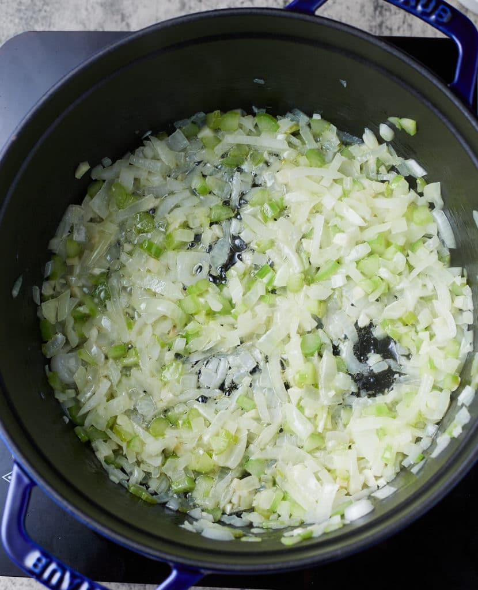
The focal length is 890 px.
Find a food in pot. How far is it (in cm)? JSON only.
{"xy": [257, 320], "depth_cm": 43.2}
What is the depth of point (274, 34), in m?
0.411
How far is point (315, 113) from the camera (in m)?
0.458
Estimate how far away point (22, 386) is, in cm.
41.2
